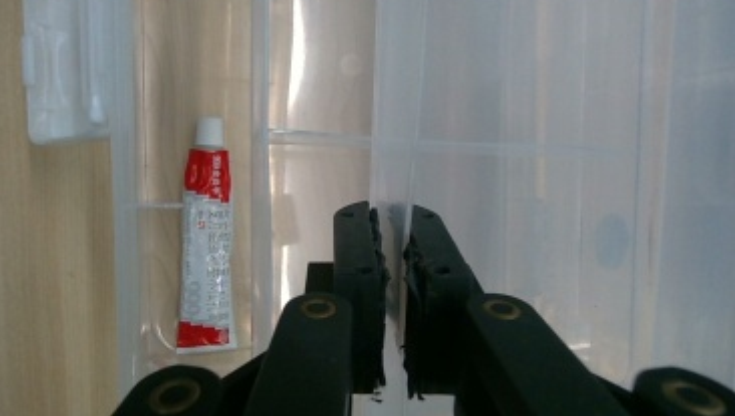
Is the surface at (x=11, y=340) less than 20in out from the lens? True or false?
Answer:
True
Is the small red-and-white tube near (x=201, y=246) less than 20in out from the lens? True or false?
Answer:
True
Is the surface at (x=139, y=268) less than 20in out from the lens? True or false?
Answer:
True
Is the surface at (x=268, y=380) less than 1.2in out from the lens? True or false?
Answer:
False
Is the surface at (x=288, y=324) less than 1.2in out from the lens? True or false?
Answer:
False
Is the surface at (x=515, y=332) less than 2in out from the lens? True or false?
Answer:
False
